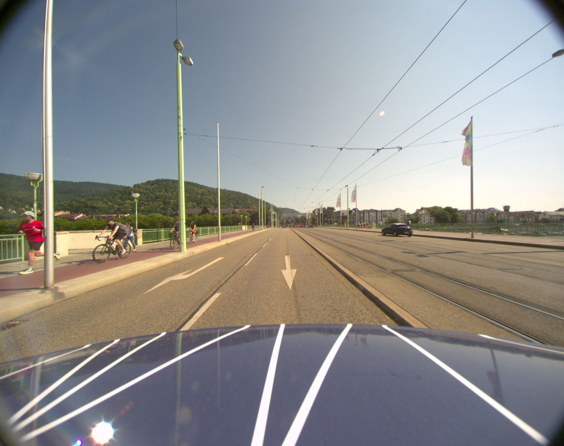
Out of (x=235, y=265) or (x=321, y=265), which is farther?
(x=235, y=265)

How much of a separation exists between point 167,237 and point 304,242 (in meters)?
11.7

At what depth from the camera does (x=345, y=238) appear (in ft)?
60.3

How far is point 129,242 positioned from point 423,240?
2059cm

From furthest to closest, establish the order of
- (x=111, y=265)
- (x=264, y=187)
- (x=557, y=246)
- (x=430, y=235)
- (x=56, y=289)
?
(x=264, y=187) → (x=430, y=235) → (x=557, y=246) → (x=111, y=265) → (x=56, y=289)

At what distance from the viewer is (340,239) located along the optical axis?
671 inches

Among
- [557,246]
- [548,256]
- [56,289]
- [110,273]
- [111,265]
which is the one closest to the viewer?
[56,289]

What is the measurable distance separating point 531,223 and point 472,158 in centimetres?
711

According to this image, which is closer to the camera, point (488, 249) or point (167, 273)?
point (167, 273)

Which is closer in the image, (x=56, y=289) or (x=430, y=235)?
(x=56, y=289)

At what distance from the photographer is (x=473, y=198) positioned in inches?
636

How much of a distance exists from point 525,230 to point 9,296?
95.3ft

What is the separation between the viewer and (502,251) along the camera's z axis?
10375mm

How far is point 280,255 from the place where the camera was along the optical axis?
1017 cm

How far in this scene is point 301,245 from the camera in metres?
14.1

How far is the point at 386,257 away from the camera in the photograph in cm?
854

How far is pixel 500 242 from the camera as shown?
44.8 feet

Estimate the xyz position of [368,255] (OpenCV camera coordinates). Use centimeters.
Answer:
(391, 140, 902)

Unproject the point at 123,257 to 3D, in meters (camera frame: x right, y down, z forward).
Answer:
(-6.55, 1.30, 8.09)

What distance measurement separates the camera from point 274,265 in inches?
311

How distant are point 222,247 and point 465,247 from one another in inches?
638

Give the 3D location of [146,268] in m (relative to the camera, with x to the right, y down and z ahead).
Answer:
(-4.98, 1.57, 7.22)

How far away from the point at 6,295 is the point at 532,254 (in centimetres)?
1873
